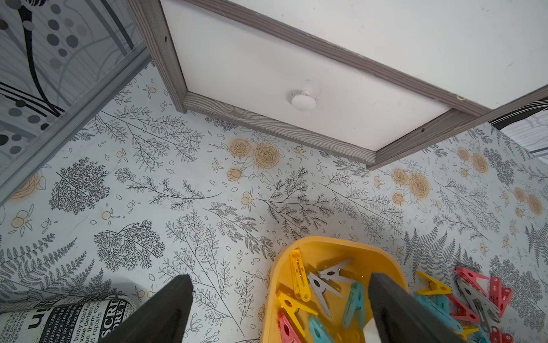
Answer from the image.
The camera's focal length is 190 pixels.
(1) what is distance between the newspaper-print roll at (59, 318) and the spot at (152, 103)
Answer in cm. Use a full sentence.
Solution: The Euclidean distance from the newspaper-print roll at (59, 318) to the spot at (152, 103) measures 24 cm.
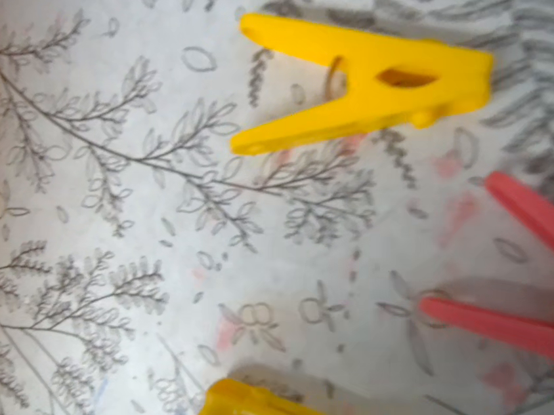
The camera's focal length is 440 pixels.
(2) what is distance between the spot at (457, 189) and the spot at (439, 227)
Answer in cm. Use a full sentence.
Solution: The Euclidean distance from the spot at (457, 189) to the spot at (439, 227) measures 1 cm.
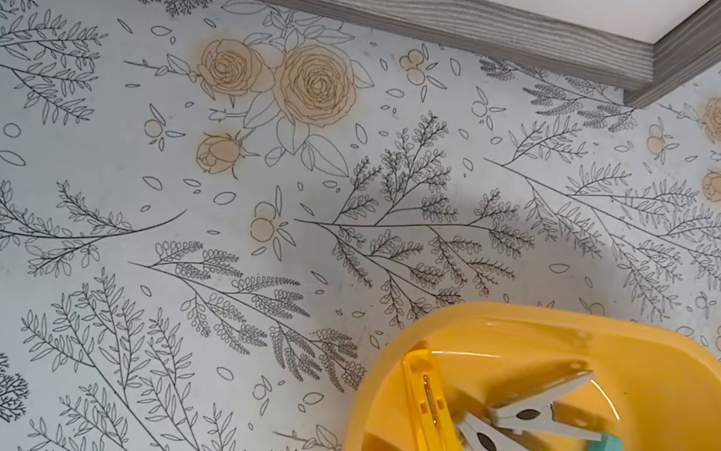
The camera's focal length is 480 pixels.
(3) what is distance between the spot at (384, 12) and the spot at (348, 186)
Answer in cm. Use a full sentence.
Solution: The Euclidean distance from the spot at (384, 12) to the spot at (348, 186) measures 8 cm.
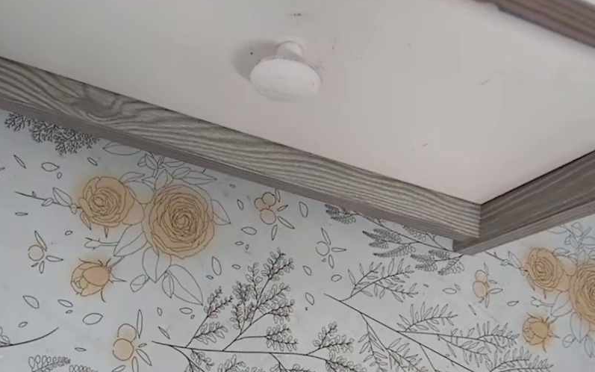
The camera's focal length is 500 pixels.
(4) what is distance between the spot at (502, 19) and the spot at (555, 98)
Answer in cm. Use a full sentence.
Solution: The Euclidean distance from the spot at (502, 19) to the spot at (555, 98) measures 5 cm.
